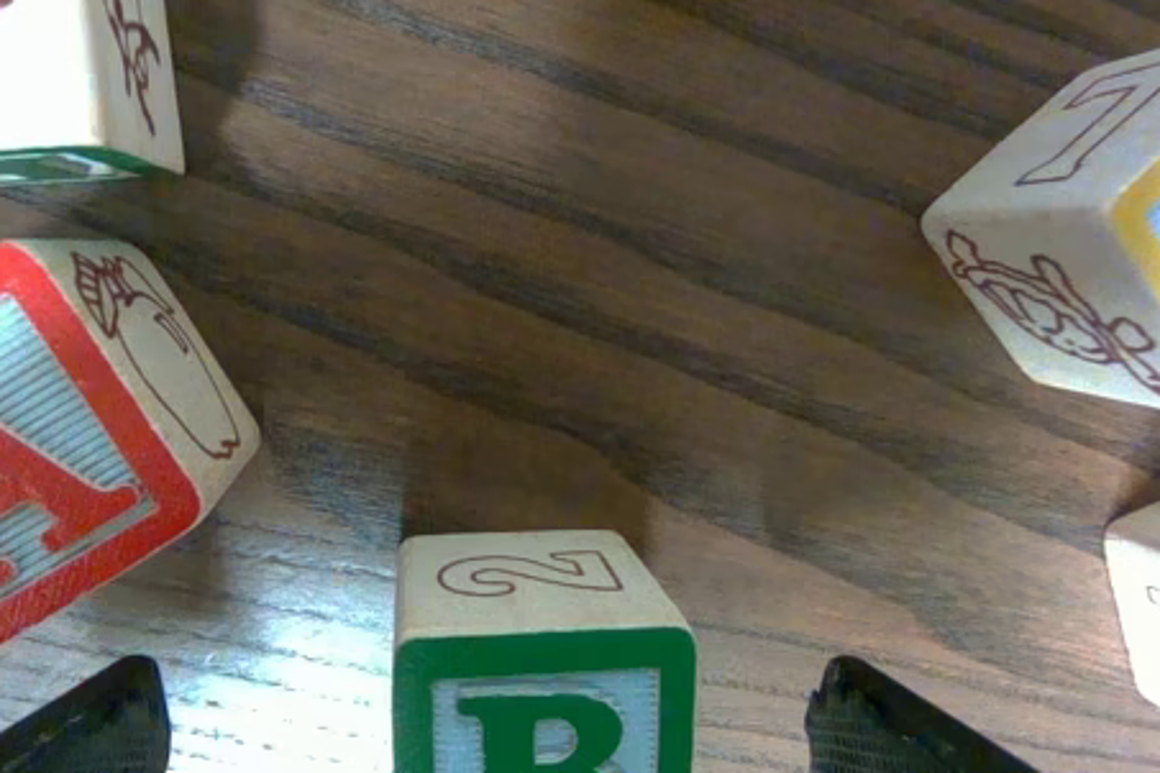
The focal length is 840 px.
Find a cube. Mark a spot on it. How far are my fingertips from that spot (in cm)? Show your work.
Where the fingertips would meet: at (473, 707), depth ≈ 9.5 cm
Cube: at (1104, 234), depth ≈ 7.9 cm
Forward = object depth - fingertip depth = 7.9 - 9.5 = -1.6 cm
Right of the fingertips ≈ 6.1 cm
Down from the fingertips ≈ -5.1 cm
Total distance = √(forward² + right² + down²) = √((-1.6)² + 6.1² + (-5.1)²) = 8.1 cm
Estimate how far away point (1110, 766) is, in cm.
12.5
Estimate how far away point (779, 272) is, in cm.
10.6
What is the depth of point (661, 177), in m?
0.102
